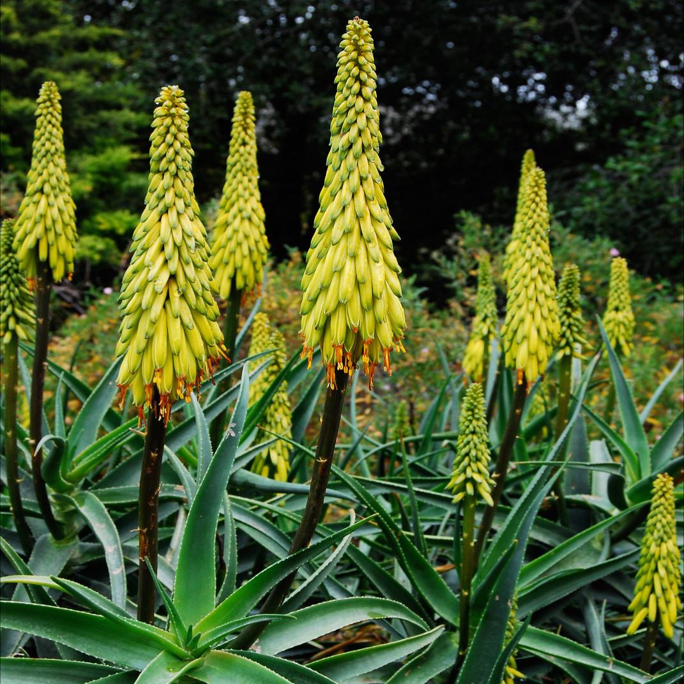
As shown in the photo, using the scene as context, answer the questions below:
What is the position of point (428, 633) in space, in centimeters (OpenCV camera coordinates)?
(25, 85, 221)

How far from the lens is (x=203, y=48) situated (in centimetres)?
1129

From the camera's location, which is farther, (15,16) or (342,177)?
(15,16)

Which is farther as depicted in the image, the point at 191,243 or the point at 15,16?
the point at 15,16

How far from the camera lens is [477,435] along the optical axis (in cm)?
231

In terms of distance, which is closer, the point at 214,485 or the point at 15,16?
the point at 214,485

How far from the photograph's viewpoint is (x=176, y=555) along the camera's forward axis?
2.59m

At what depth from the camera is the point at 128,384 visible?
6.09ft

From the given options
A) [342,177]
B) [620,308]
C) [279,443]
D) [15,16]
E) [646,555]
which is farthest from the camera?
[15,16]

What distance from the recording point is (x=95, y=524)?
101 inches

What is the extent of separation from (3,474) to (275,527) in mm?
1244

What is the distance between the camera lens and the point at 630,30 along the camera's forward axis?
11.5 meters

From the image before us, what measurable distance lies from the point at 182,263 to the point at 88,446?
1532 mm

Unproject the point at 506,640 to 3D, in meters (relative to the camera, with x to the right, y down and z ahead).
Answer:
(0.51, 0.92, 2.34)

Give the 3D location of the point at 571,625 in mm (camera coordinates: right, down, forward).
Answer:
(904, 1118, 2984)

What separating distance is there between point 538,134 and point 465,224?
5022 mm

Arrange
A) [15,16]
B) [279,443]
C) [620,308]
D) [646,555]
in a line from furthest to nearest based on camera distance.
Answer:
[15,16], [620,308], [279,443], [646,555]

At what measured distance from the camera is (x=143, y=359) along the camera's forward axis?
5.94ft

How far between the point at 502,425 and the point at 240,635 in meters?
2.09

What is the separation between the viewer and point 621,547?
10.7 feet

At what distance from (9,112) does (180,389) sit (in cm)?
973

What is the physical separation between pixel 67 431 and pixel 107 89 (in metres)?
8.75

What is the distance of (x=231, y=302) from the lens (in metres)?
3.01
